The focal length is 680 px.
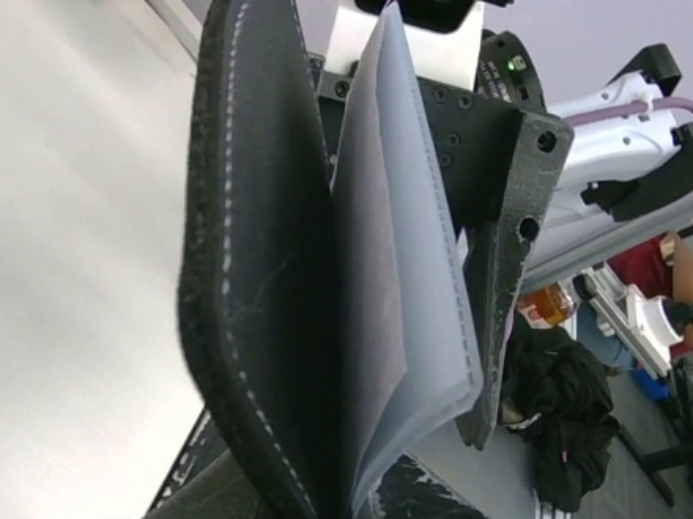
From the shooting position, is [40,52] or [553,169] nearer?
[553,169]

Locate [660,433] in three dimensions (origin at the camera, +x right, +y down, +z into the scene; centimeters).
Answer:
(191.9, 106.7, 413.6)

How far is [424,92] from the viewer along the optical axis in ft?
0.845

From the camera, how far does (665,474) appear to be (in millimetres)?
3862

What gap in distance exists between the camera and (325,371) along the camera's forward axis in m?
0.091

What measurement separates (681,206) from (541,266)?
0.640 ft

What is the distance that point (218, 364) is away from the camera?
64mm

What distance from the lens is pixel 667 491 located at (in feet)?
12.397

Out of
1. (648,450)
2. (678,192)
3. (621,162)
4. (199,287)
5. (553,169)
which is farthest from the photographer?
(648,450)

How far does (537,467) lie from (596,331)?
2.158ft

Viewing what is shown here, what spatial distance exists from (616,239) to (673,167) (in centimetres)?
45.5

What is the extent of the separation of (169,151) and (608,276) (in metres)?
1.190

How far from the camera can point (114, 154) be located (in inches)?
26.06

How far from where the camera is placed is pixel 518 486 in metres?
0.929

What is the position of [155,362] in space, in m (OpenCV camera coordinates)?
(-0.168, 0.091, 0.587)

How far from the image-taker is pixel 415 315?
0.078 meters

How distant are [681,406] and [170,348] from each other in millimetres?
4566

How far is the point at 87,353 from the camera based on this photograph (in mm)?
543

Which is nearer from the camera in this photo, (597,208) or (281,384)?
(281,384)

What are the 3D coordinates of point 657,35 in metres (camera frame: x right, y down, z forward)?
(0.343, -0.247, 0.774)

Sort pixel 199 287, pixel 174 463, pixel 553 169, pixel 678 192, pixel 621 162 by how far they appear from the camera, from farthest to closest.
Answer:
pixel 174 463 → pixel 678 192 → pixel 621 162 → pixel 553 169 → pixel 199 287

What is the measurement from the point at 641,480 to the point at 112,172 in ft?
11.985
